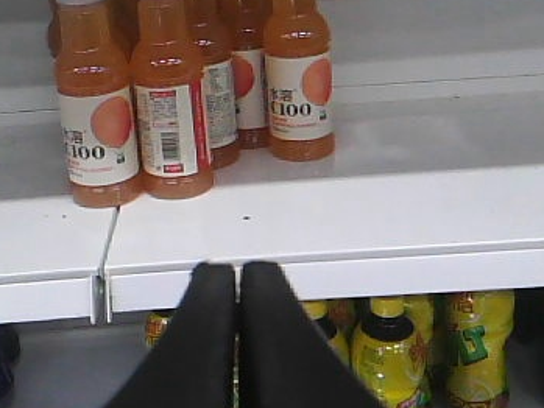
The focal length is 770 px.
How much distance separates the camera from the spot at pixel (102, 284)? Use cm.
Approximately 58.7cm.
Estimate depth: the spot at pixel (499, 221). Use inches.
Close to 24.5in.
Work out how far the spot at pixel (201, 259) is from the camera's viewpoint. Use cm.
It's about 58.9cm away.
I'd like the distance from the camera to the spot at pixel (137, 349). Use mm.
The depth is 982mm.
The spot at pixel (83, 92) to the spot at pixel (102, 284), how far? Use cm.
Approximately 16.0cm.
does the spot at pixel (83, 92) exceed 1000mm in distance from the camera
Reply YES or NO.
NO
